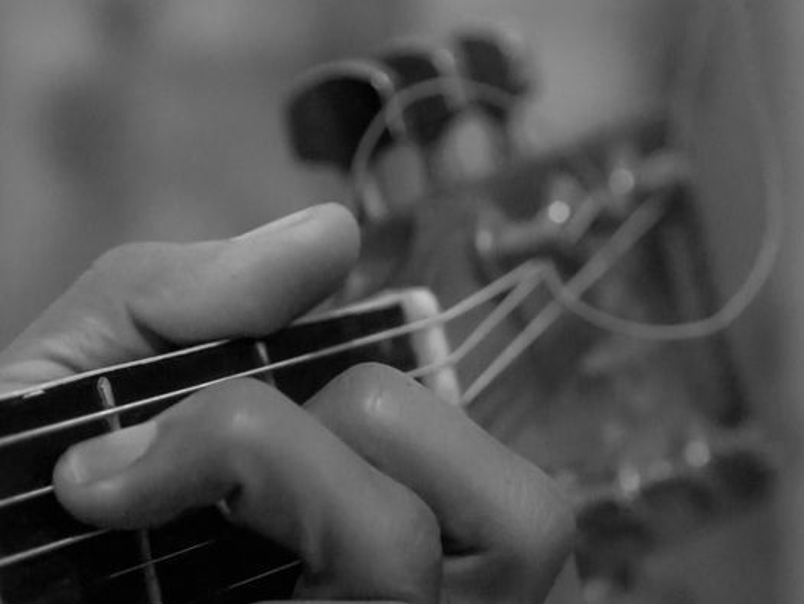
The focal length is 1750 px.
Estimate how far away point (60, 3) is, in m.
0.30
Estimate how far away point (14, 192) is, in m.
0.30
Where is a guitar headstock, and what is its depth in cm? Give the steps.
Pixel: (550, 282)
Edge pixels: (377, 55), (731, 514)
Span in pixels = √((731 − 377)² + (514 − 55)²) = 580 px
True span ≈ 9.0 cm
Depth = focal length × true span ÷ span in pixels = 1750 × 9.0 ÷ 580 = 27.2 cm
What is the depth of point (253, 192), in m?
0.32
